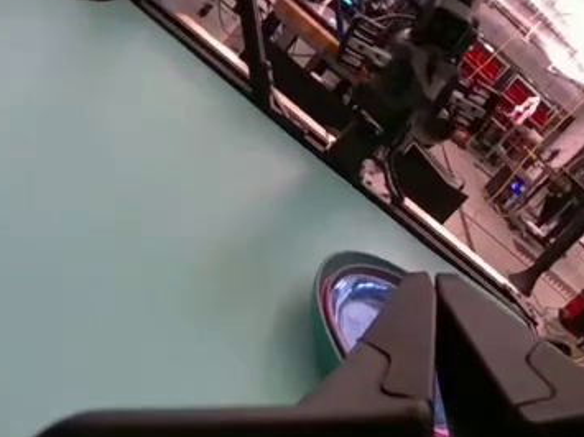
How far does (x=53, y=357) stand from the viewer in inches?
10.88

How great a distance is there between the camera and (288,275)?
1.536 ft

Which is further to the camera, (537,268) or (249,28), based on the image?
(537,268)

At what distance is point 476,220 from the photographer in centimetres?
475.2

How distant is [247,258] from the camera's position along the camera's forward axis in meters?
0.45

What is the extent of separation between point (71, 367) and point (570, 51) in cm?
510.3

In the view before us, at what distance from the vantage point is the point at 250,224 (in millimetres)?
497

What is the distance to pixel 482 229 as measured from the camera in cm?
471.0

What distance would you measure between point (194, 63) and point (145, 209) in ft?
1.25

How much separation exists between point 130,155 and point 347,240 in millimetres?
253

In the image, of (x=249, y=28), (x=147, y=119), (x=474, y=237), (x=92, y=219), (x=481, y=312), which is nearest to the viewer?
(x=481, y=312)

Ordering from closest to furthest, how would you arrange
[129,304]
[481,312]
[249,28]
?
1. [481,312]
2. [129,304]
3. [249,28]

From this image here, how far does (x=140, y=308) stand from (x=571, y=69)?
5035 mm

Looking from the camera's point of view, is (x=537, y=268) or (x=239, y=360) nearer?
(x=239, y=360)

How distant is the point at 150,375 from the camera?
302mm

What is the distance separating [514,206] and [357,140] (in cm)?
448.4

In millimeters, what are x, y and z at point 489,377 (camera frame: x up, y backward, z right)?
(-20, -63, 24)

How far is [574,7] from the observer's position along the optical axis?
4320 millimetres

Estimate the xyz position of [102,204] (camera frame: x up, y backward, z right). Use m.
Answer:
(0.010, -0.391, -0.127)

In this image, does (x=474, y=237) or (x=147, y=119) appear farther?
(x=474, y=237)

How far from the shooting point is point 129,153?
1.523 feet

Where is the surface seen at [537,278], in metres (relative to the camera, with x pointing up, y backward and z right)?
(-0.554, -4.647, 2.249)

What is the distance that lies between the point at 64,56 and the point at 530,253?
4.88 meters
